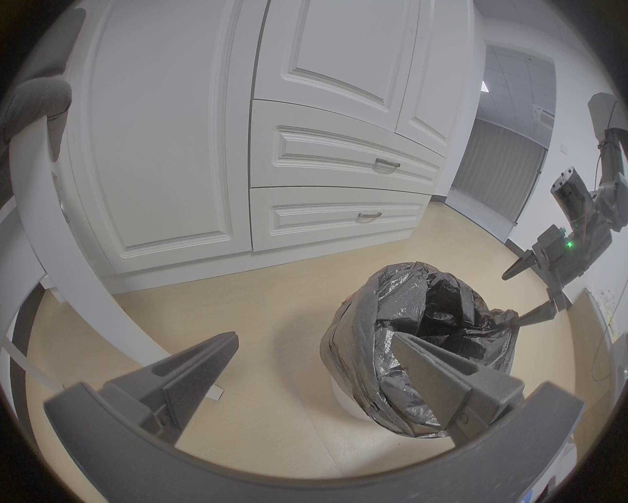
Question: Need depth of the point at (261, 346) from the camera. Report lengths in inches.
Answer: Around 13in.

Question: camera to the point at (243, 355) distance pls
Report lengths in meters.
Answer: It's 0.32m away.

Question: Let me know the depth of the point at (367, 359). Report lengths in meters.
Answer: Looks like 0.12m.

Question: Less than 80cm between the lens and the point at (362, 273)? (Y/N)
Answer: Y

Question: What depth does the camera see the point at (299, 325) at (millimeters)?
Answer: It's about 399mm away.

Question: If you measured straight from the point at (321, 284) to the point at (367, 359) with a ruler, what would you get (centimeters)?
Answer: Just about 39cm.

